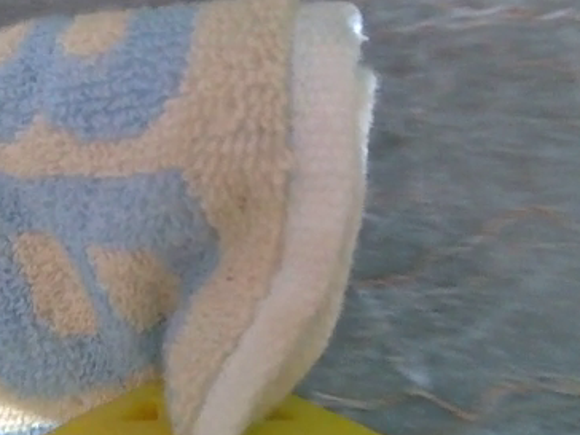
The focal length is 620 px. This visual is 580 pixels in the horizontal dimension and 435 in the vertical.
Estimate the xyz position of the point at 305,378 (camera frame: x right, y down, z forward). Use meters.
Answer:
(0.002, 0.025, 0.101)

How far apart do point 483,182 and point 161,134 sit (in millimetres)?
47

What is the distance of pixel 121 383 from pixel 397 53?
6.3 cm

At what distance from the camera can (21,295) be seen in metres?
0.090

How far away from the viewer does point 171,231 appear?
8.3 cm

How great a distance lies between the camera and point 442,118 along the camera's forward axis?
0.301 ft

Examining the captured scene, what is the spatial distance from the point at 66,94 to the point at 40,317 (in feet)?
0.111

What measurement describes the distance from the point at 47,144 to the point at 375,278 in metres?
0.052

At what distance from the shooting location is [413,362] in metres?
0.100

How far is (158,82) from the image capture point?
0.261 ft

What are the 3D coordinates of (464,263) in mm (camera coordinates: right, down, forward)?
(25, 7, 96)

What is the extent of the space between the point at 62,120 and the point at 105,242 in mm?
18

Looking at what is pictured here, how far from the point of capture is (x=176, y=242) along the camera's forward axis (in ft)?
0.272

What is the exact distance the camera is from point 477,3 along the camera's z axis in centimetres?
8.8

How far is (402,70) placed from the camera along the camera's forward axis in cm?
9.0

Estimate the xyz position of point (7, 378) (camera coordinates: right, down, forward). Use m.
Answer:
(-0.044, 0.025, 0.093)

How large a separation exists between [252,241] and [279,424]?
2.2cm

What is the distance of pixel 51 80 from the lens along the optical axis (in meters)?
0.085
